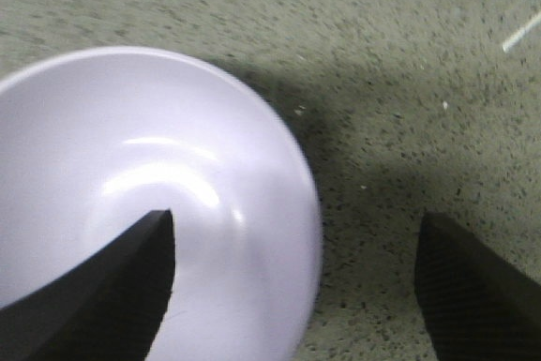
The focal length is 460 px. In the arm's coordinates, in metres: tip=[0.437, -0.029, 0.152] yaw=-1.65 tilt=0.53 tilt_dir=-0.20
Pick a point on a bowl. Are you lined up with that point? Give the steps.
Bowl: at (117, 134)
Where the gripper would land: (287, 233)
Offset right in the picture ≈ -0.069 m
Offset up in the picture ≈ 0.038 m
Picture right, in the arm's axes = (cos(yaw), sin(yaw)) = (cos(-1.65), sin(-1.65)) = (-0.079, -0.997)
Picture up, in the arm's axes = (-sin(yaw), cos(yaw)) = (0.997, -0.079)
Move = offset right · picture right + offset up · picture up = -0.069 · (-0.079, -0.997) + 0.038 · (0.997, -0.079) = (0.043, 0.066) m
New position = tip + move = (0.437, -0.029) + (0.043, 0.066) = (0.480, 0.037) m
Distance to move = √(0.043² + 0.066²) = 0.079 m
Lined up (within 0.02 m)? 0.079 ≥ 0.02, so no
